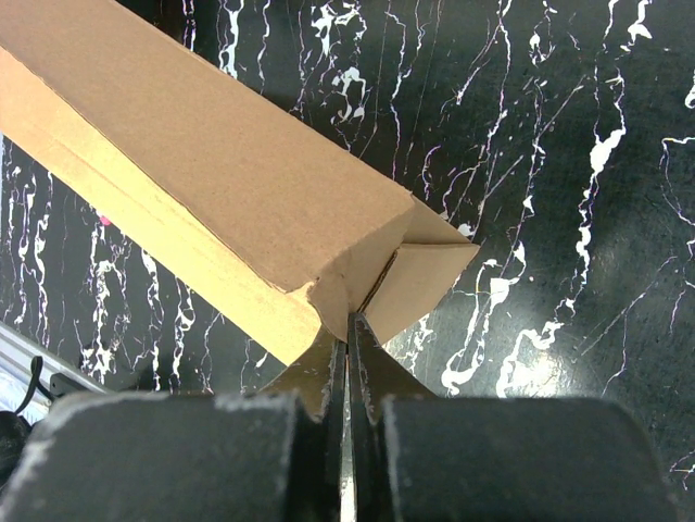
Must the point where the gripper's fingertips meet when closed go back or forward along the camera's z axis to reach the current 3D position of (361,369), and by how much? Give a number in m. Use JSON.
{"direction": "back", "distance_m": 0.056}

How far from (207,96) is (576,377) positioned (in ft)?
0.907

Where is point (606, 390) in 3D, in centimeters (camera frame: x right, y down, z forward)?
(16.6, 8.2, 27.5)

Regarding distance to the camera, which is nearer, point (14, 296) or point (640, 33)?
point (640, 33)

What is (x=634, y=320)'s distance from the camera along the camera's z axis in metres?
0.264

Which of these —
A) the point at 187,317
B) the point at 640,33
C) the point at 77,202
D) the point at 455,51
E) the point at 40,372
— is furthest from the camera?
the point at 40,372

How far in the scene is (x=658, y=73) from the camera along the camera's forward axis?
0.810ft

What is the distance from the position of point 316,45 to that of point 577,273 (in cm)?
26.6

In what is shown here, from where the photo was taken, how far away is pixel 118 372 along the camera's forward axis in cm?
51.0

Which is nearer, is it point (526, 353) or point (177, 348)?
point (526, 353)

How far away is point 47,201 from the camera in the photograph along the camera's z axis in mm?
547

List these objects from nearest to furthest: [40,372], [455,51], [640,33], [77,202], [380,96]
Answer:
[640,33], [455,51], [380,96], [77,202], [40,372]

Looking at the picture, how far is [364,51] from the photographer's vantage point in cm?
32.9

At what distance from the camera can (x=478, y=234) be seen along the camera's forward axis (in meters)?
0.303

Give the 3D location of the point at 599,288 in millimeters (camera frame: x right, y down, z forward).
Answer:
(160, 15, 271)

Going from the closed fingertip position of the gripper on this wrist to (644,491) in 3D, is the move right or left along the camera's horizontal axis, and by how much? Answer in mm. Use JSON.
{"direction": "right", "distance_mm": 23}

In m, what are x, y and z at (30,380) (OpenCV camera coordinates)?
(-0.435, 0.155, 0.569)

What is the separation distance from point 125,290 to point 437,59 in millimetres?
414

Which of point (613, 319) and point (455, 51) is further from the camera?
point (455, 51)

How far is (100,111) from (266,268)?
0.264 ft

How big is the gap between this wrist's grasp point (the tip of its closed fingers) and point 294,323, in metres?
0.020

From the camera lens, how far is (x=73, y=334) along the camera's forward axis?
0.548 m

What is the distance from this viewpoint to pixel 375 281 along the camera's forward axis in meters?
0.134

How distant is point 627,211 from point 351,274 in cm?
22.5

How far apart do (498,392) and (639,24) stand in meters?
0.249

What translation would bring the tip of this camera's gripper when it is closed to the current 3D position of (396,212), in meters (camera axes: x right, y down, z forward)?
(0.015, -0.035, -0.026)

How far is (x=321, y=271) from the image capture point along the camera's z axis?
105mm
